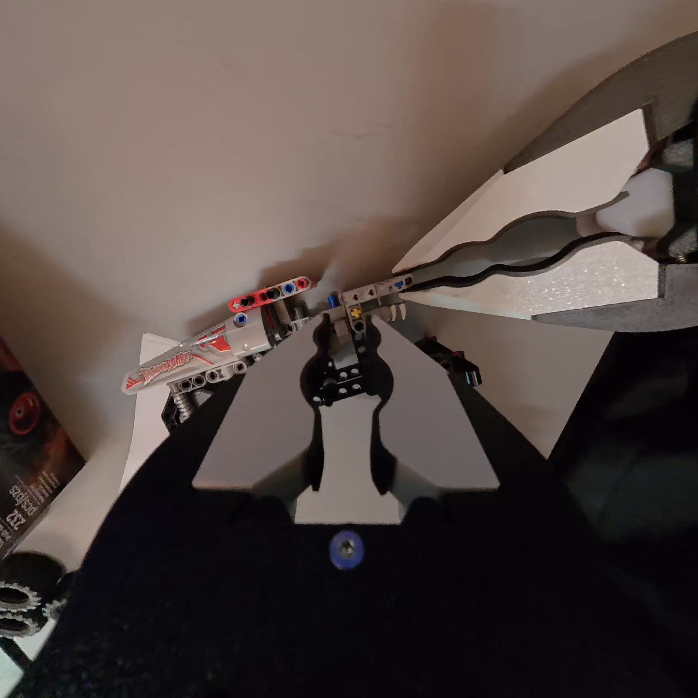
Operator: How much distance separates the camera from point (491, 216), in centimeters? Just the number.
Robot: 12.4
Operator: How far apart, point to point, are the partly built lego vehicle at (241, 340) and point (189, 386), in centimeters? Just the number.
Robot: 4.5
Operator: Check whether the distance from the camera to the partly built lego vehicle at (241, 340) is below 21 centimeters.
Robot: yep
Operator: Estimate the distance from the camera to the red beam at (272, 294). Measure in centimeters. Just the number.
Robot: 15.7
